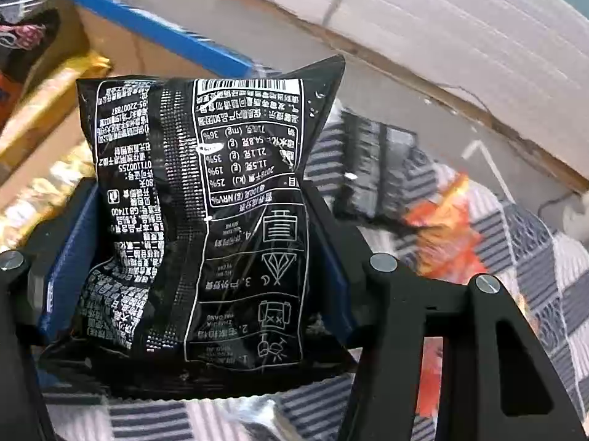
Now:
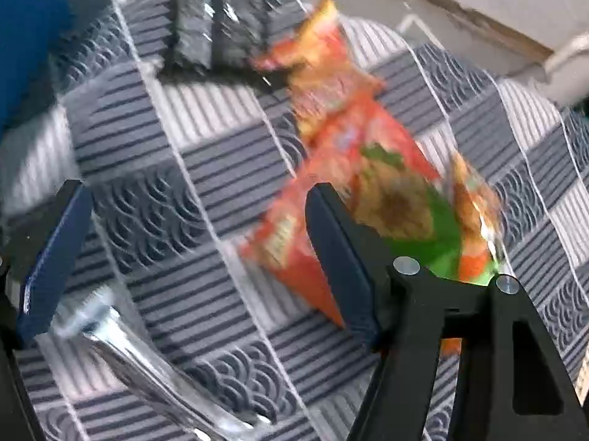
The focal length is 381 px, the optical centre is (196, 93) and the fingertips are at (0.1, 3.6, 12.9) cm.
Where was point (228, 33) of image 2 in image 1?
[387, 190]
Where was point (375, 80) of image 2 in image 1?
[475, 234]
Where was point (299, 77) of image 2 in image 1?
[434, 234]
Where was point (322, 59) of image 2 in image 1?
[455, 225]
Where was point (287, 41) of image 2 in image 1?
[430, 204]
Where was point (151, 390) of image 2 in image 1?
out of view
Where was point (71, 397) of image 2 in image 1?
out of view
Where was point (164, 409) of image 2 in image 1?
out of view
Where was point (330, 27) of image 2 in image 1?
[463, 200]
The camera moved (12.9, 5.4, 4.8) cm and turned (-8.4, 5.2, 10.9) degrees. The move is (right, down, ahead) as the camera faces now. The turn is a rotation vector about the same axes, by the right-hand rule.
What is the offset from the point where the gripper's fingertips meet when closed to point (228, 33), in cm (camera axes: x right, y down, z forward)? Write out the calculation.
Match in image 1: (387, 190)
Lens distortion: too large to triangulate
Estimated depth ≈ 27.7 cm
Right of the camera = (x - centre x) * depth / focal length = (228 - 196) * 27.7 / 381 = 2.3 cm
Down from the camera = (y - centre y) * depth / focal length = (33 - 93) * 27.7 / 381 = -4.4 cm
Offset = (right, down, depth) - fingertips = (2.3, -4.4, 27.7) - (0.1, 3.6, 12.9) = (2.2, -8.0, 14.8) cm
Between the fingers? no
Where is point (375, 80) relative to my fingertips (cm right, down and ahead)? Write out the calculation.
Match in image 1: (475, 234)
Lens distortion: too large to triangulate
Estimated depth ≈ 26.2 cm
Right of the camera ≈ 13.4 cm
Down from the camera ≈ -0.9 cm
Offset = (right, down, depth) - fingertips = (13.4, -0.9, 26.2) - (0.1, 3.6, 12.9) = (13.3, -4.5, 13.3) cm
Between the fingers? no
